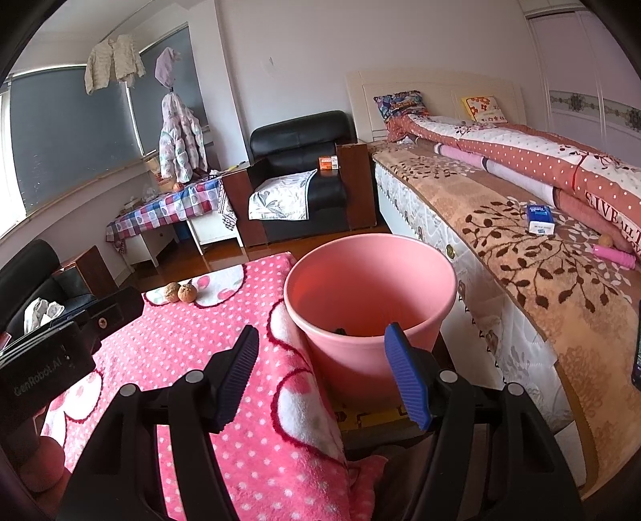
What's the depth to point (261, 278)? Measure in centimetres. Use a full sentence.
The camera is separated from point (261, 278) by 41.3 cm.
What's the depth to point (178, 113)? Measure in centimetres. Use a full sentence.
The camera is separated from point (178, 113) by 145.1 cm.
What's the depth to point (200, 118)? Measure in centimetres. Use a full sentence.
The camera is separated from point (200, 118) by 174.6 cm.
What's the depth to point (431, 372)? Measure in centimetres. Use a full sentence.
The camera is separated from point (431, 372) by 7.7 cm.
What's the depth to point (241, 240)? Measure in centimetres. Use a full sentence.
The camera is separated from point (241, 240) by 171.7 cm.
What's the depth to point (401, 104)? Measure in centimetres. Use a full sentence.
The camera is separated from point (401, 104) by 152.4 cm.
